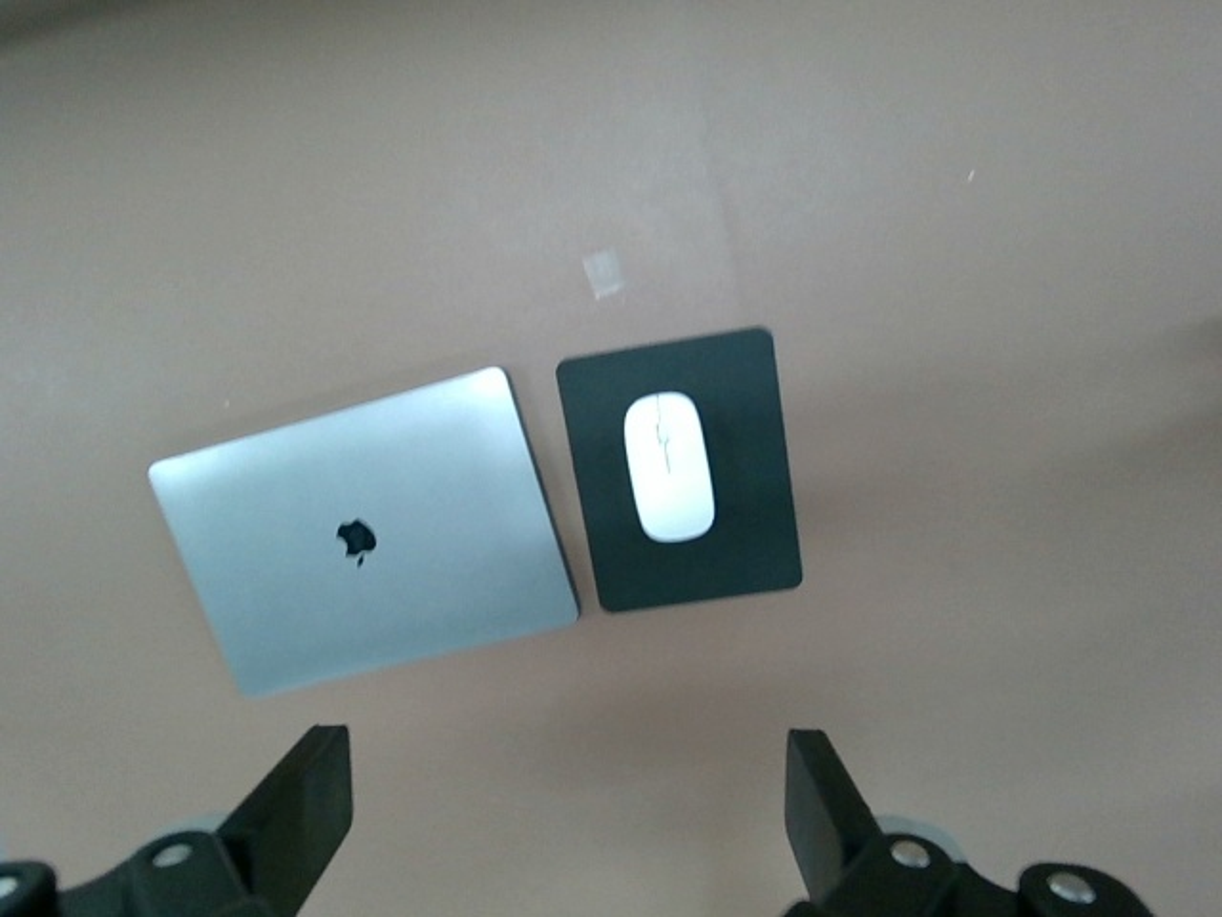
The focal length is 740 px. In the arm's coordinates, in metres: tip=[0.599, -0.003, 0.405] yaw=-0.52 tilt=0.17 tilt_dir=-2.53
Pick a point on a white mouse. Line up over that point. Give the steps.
White mouse: pixel (663, 434)
Spot straight below the gripper: (642, 418)
Gap right in the picture ~ 0.016 m
Gap up in the picture ~ -0.012 m
Picture right, in the arm's axes = (cos(yaw), sin(yaw)) = (cos(-0.52), sin(-0.52)) = (0.868, -0.497)
Picture up, in the arm's axes = (-sin(yaw), cos(yaw)) = (0.497, 0.868)
Move = gap right * picture right + gap up * picture up = 0.016 * (0.868, -0.497) + (-0.012) * (0.497, 0.868) = (0.008, -0.018) m
Target = tip + move = (0.599, -0.003) + (0.008, -0.018) = (0.607, -0.021) m
Distance to move = sqrt(0.008**2 + (-0.018)**2) = 0.01970 m
Already lined up (within 0.02 m)? 0.01970 < 0.02, so yes
